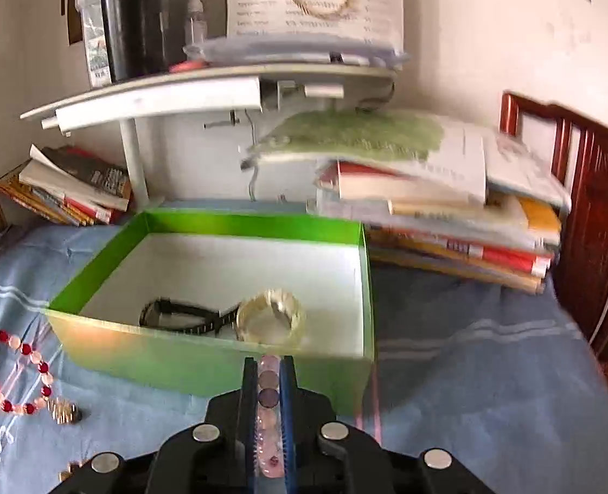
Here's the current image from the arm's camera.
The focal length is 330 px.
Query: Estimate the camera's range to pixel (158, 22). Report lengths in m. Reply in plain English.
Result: 0.319 m.
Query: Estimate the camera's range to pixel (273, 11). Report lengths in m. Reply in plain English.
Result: 0.367 m.
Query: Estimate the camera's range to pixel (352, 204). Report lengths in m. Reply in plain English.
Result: 0.385 m.
